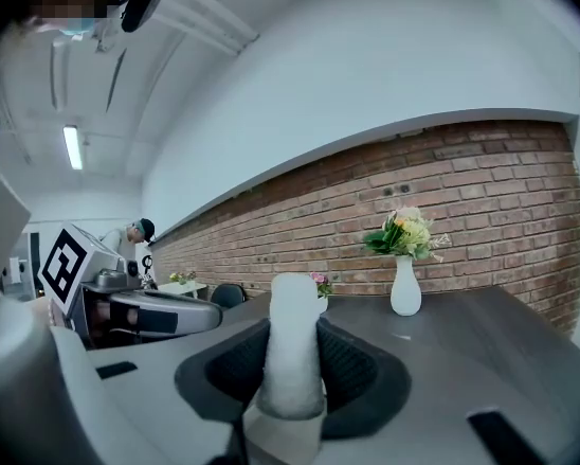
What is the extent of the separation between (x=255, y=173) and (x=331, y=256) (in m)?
0.581

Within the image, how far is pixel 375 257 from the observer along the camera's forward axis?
0.625 metres

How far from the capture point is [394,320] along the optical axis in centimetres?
40.4

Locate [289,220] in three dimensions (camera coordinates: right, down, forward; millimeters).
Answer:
(-3, -63, 860)

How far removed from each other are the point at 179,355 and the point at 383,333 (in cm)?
58.9

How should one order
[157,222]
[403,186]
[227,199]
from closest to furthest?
[403,186]
[227,199]
[157,222]

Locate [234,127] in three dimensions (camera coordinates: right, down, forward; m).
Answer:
(-0.366, -0.687, 0.925)

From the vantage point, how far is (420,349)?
251 millimetres

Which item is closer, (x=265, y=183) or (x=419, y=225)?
(x=419, y=225)

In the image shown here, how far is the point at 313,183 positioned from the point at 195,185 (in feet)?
3.350

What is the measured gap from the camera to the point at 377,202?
2.028ft

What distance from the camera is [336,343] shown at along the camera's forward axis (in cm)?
7.4

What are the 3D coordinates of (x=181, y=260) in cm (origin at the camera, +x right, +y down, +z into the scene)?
(-131.5, 32.1, 172.1)

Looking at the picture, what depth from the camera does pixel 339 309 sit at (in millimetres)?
567

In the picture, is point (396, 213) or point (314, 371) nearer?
point (314, 371)

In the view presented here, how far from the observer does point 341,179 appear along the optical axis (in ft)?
2.299

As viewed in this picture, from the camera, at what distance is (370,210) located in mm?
634

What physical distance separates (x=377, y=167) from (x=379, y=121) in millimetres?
194

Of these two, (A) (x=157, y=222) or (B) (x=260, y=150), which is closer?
(B) (x=260, y=150)

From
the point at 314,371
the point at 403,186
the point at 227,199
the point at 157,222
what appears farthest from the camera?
the point at 157,222

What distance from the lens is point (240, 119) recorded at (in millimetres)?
894

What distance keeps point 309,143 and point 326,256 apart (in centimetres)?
52.2

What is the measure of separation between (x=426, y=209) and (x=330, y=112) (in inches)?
21.87
